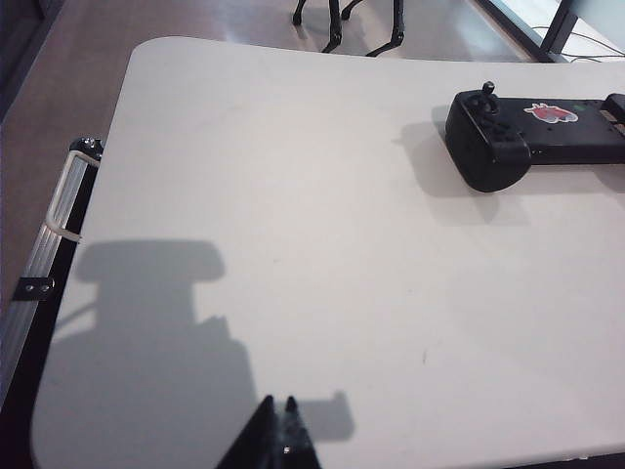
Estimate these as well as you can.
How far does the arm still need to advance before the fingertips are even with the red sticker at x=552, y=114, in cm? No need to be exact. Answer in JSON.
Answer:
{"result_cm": 36}
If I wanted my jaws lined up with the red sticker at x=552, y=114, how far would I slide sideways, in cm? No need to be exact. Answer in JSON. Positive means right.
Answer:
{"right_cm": 22}
